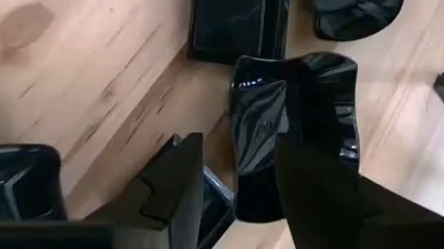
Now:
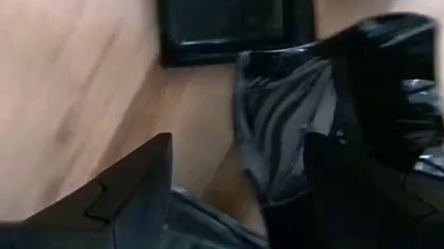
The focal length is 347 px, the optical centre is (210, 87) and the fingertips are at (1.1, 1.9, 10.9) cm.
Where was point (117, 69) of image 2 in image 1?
[152, 55]
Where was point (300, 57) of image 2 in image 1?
[271, 70]
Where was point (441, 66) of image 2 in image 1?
[358, 102]
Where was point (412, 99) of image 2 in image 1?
[340, 120]
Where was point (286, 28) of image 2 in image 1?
[263, 51]
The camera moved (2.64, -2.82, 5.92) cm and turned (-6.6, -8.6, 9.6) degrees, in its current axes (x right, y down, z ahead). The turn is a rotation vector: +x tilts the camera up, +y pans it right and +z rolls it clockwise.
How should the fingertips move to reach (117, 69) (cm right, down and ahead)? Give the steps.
Match in image 1: (152, 55)
Lens distortion: small
Corrected for the turn = (152, 55) rotated by (6.6, 8.6, -9.6) degrees = (196, 21)
Shift in x = 196 - 117 = 79 px
Pixels from centre = 196 - 210 = -14 px
Depth = (focal length × move right - pixels from centre × move ahead) / shift = (347 × 2.64 - (-14) × 5.92) / 79 = (916.08 - (-82.88)) / 79 = 998.96 / 79 = 12.6 cm
Right of the camera = (x - centre x) × depth / focal length = (117 - 210) × 12.6 / 347 = -3.4 cm
Down from the camera = (y - centre y) × depth / focal length = (69 - 87) × 12.6 / 347 = -0.7 cm
From the fingertips = (right, down, depth) - fingertips = (-3.4, -0.7, 12.6) - (1.1, 1.9, 10.9) = (-4.5, -2.6, 1.7) cm
Is that point where the fingertips would close? no
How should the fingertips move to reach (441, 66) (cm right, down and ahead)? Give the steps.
Match in image 1: (358, 102)
Lens distortion: small
Corrected for the turn = (358, 102) rotated by (6.6, 8.6, -9.6) degrees = (422, 30)
Shift in y = 30 - 66 = -36 px
Pixels from centre = 30 - 87 = -57 px
Depth = (focal length × move down - pixels from centre × move ahead) / shift = (347 × (-2.82) - (-57) × 5.92) / (-36) = (-978.54 - (-337.44)) / (-36) = -641.1 / (-36) = 17.8 cm
Right of the camera ≈ 12.0 cm
Down from the camera ≈ -1.1 cm
From the fingertips = (right, down, depth) - fingertips = (12.0, -1.1, 17.8) - (1.1, 1.9, 10.9) = (10.9, -3.0, 6.9) cm
Is that point where the fingertips would close? no
